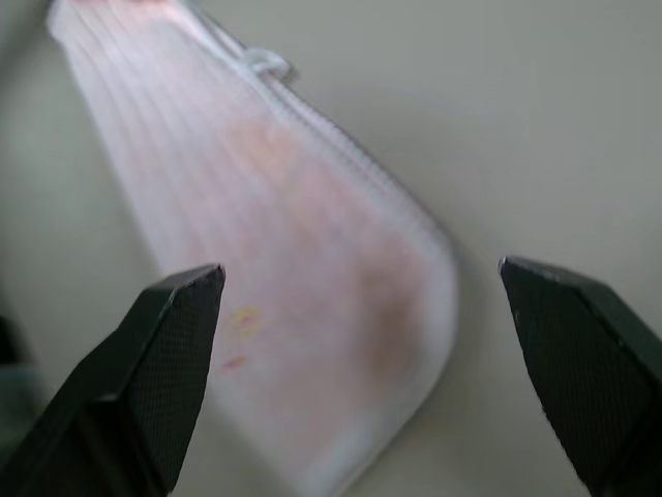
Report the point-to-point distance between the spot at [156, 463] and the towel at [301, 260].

approx. 13.2 cm

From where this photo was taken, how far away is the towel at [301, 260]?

approx. 19.1 cm

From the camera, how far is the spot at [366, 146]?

approx. 21.4 cm

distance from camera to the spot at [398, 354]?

approx. 15.9 cm

